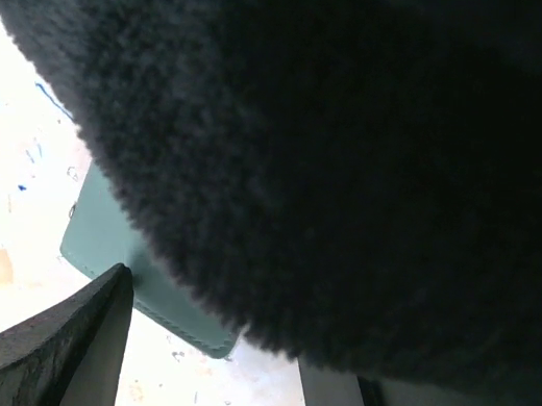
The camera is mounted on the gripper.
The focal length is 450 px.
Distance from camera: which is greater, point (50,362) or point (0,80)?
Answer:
point (0,80)
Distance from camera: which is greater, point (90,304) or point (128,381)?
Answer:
point (128,381)
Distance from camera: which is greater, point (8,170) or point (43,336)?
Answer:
point (8,170)
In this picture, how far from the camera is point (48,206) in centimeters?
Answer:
approx. 17.7 centimetres
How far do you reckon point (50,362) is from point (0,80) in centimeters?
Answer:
approx. 14.8 centimetres
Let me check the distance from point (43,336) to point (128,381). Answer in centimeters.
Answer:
approx. 11.1 centimetres
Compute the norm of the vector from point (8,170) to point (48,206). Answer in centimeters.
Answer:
approx. 2.4 centimetres
